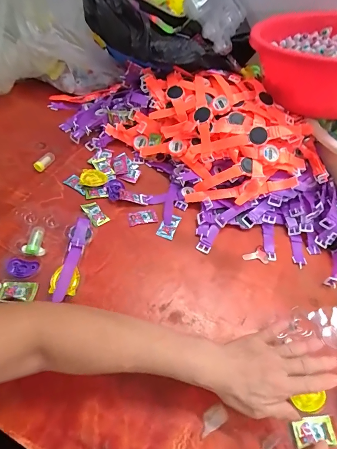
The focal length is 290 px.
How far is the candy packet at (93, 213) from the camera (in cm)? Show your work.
Endpoints: (86, 203), (102, 225)
Real size ≈ 4.9 cm
Size in pixels = √((102 − 86)² + (225 − 203)²) = 27 px
Distance from the camera = focal length × real size / size in pixels = 290 × 4.9 / 27 = 52.6 cm
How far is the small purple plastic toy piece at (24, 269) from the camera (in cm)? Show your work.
Endpoints: (5, 266), (38, 270)
Real size ≈ 5.0 cm
Size in pixels = √((38 − 5)² + (270 − 266)²) = 33 px
Distance from the camera = focal length × real size / size in pixels = 290 × 5.0 / 33 = 43.9 cm
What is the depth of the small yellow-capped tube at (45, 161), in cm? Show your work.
Endpoints: (35, 170), (53, 153)
Real size ≈ 4.9 cm
Size in pixels = √((53 − 35)² + (170 − 153)²) = 25 px
Distance from the camera = focal length × real size / size in pixels = 290 × 4.9 / 25 = 56.8 cm
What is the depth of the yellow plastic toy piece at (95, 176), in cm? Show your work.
Endpoints: (79, 177), (108, 178)
Real size ≈ 5.6 cm
Size in pixels = √((108 − 79)² + (178 − 177)²) = 29 px
Distance from the camera = focal length × real size / size in pixels = 290 × 5.6 / 29 = 56.0 cm
